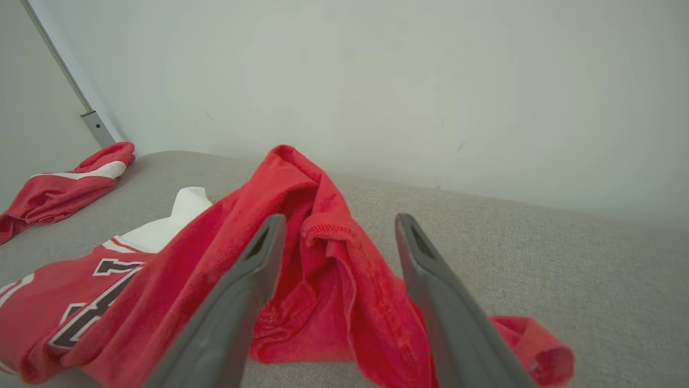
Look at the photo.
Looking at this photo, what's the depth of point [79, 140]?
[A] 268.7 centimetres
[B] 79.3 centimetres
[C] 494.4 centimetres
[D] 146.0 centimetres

B

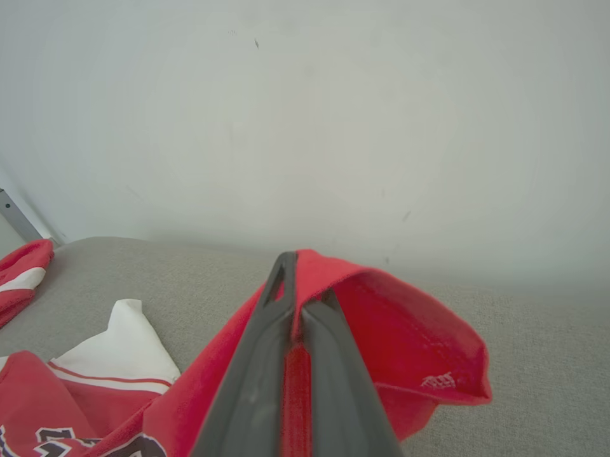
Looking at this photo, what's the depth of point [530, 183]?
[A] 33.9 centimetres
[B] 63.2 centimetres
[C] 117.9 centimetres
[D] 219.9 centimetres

A

